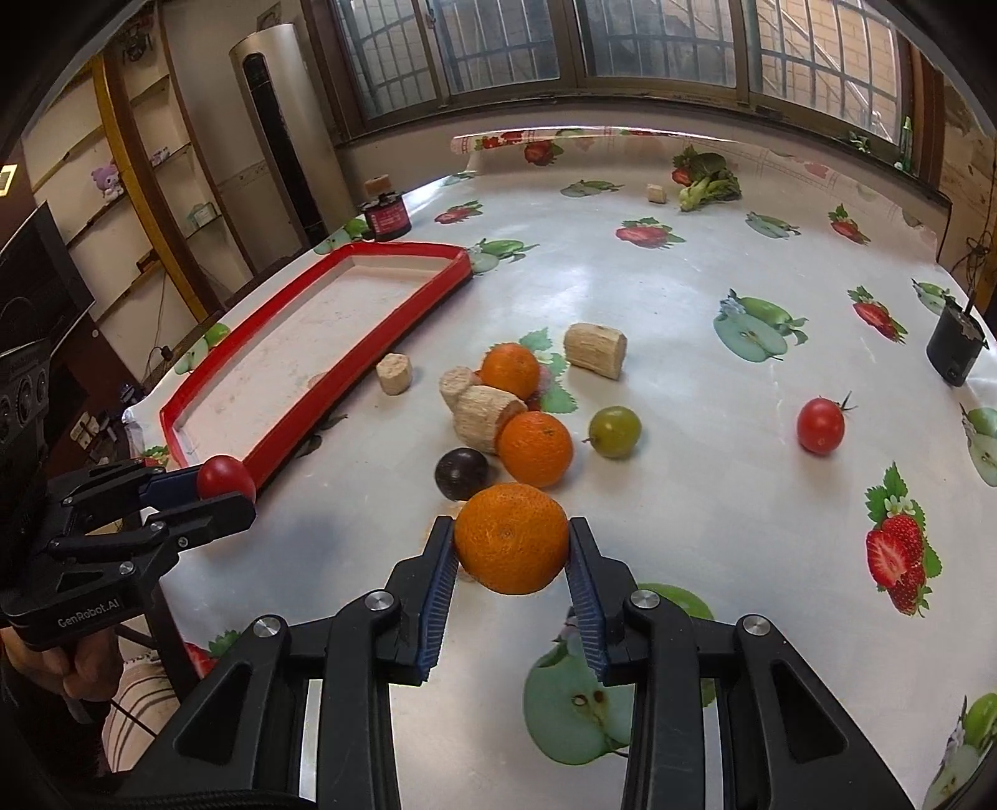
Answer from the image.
Suppose the fingers open to 1.2 centimetres. Is the green tomato seen at (614,432) narrow enough to slip between them?
no
Which way across the photo must the dark plum be dragged so that it reaches the green tomato seen at (614,432)? Answer right or left.
right
Which direction in the image, down or up, should the green vegetable be moved toward the small red tomato seen at (821,425)?
down
To get the green vegetable over to the dark plum, would it have to go right or left in the image?
left
The dark plum stays put; if you carried the small red tomato seen at (821,425) there, would you move it right or left across the image?
left
